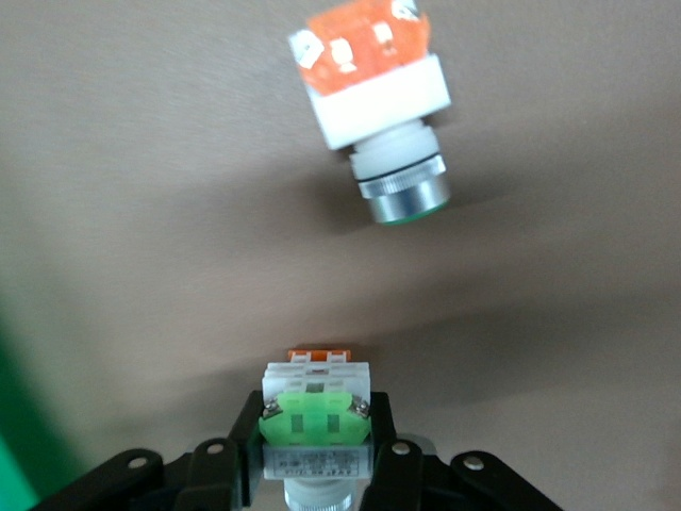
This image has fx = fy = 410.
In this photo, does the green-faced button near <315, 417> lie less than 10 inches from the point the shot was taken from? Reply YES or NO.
YES
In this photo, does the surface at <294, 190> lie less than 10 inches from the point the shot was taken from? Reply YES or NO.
YES
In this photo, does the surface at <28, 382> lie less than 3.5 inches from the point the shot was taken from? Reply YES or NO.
NO
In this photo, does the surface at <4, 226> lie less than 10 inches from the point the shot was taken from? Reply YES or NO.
YES
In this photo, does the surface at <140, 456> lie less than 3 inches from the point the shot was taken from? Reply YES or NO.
NO
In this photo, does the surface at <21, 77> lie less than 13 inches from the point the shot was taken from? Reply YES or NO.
YES
